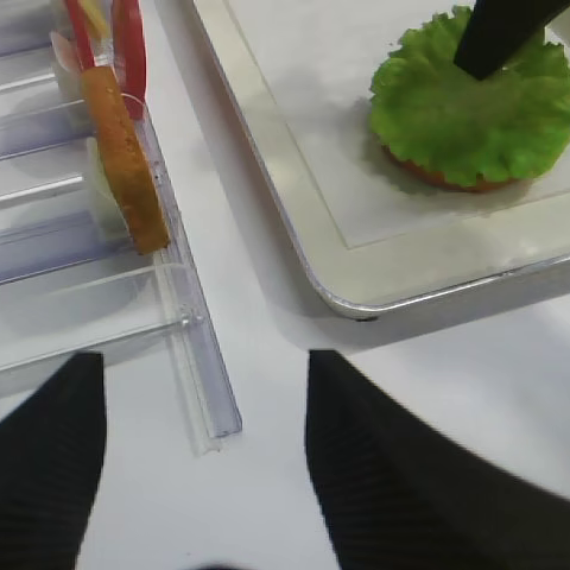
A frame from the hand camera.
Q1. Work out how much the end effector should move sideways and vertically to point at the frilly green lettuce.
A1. 175 mm right and 17 mm up.

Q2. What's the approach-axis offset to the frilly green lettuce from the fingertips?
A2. 238 mm.

